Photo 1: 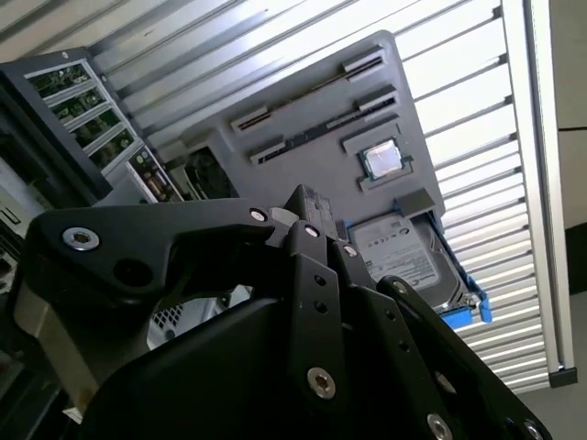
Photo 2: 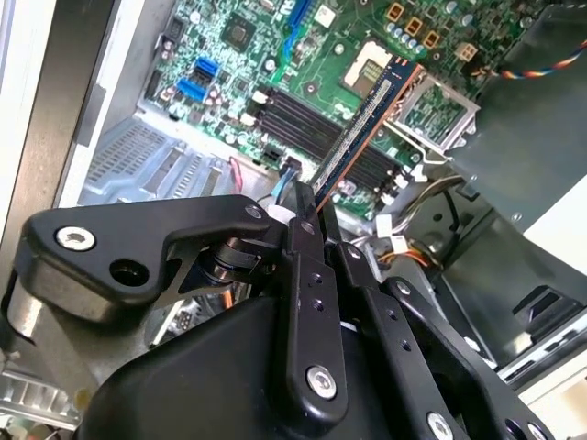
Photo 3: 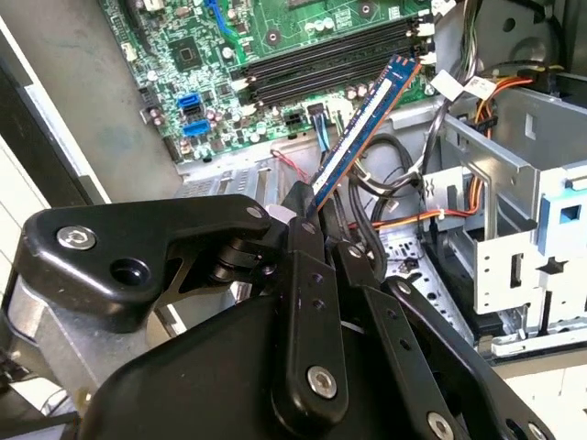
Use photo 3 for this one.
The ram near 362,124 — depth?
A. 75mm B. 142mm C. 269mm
B
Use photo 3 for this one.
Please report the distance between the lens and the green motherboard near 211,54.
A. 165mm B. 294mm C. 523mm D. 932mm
B
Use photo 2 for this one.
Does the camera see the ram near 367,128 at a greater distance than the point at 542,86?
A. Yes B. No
B
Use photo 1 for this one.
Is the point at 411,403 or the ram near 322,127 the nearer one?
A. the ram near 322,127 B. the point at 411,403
B
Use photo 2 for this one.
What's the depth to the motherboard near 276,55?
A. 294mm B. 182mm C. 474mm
A
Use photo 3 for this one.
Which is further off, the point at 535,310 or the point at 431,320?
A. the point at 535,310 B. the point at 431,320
A
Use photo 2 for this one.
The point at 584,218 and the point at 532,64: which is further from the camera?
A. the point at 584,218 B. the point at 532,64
B
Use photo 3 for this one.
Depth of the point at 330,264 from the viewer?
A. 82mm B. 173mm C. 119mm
C
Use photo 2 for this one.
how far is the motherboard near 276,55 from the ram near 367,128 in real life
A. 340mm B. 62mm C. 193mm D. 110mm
C
